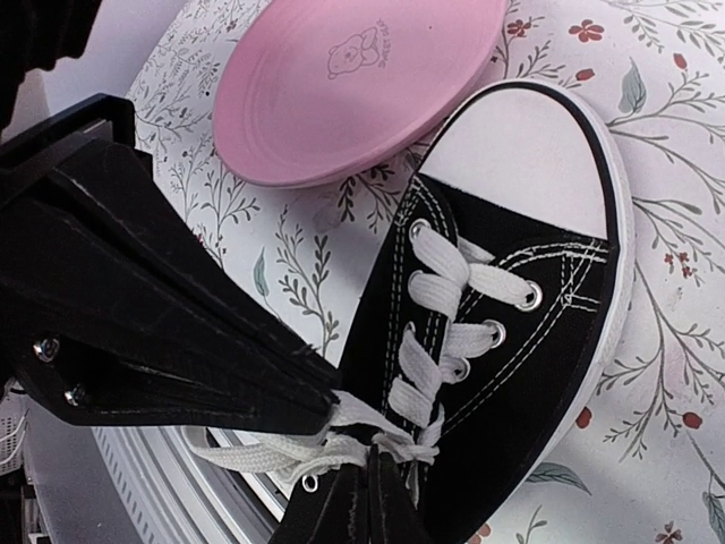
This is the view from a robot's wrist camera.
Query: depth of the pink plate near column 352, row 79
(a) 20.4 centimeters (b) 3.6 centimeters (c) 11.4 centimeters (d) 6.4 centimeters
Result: a
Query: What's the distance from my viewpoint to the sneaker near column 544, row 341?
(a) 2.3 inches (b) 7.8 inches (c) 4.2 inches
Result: c
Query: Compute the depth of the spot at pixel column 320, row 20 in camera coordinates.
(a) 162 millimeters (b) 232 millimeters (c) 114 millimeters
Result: b
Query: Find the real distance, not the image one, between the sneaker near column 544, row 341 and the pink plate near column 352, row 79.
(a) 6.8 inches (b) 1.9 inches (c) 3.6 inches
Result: a
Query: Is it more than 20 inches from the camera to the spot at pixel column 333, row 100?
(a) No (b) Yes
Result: a
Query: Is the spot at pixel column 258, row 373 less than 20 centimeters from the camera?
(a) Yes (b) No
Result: a
